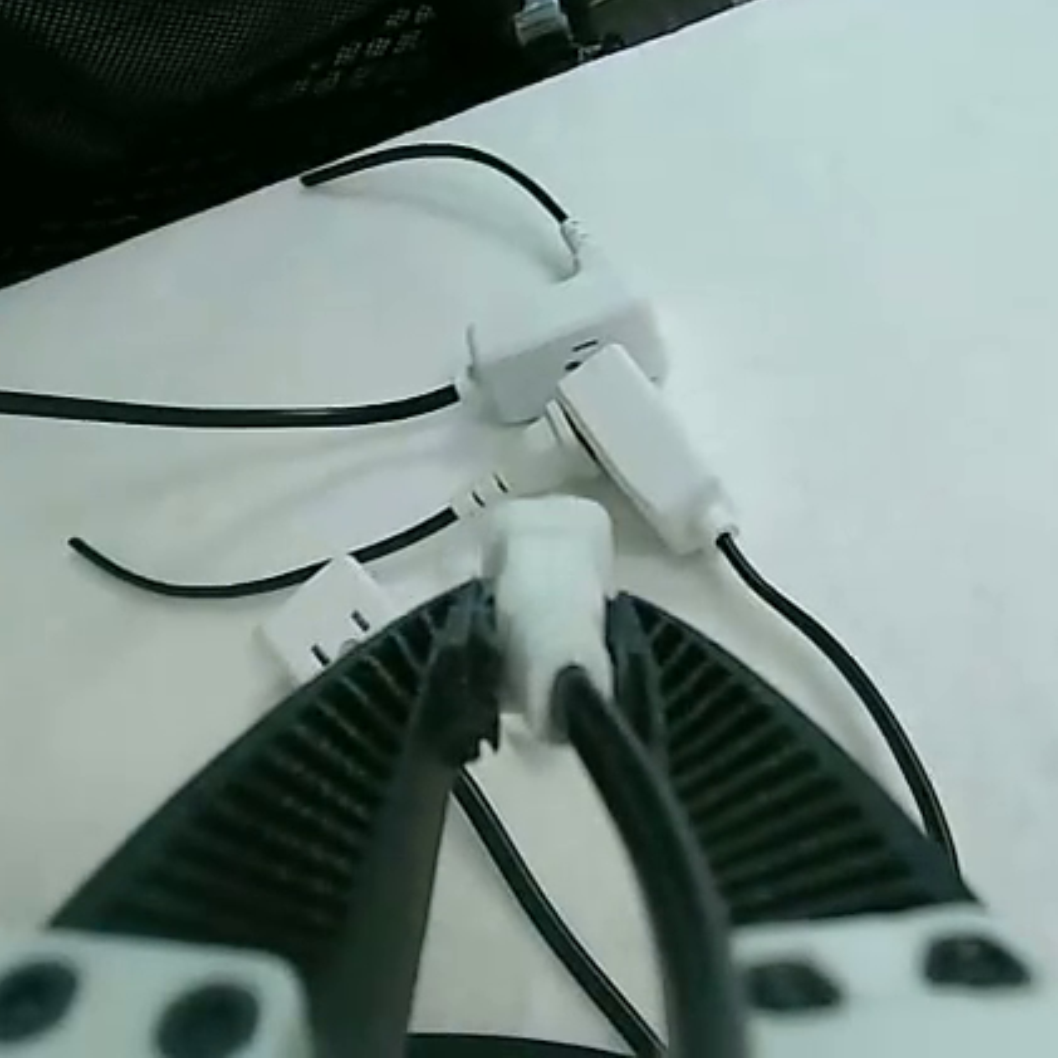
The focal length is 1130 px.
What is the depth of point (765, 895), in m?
0.085
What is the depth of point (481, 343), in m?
0.311
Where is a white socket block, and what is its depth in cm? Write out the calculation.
Pixel: (325, 609)
Endpoints: (274, 653), (374, 581)
Apparent size = √((374 − 274)² + (653 − 581)²) = 123 px
Physical size ≈ 2.9 cm
Distance = focal length × physical size / apparent size = 1130 × 2.9 / 123 = 26.6 cm
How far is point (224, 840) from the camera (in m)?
0.090
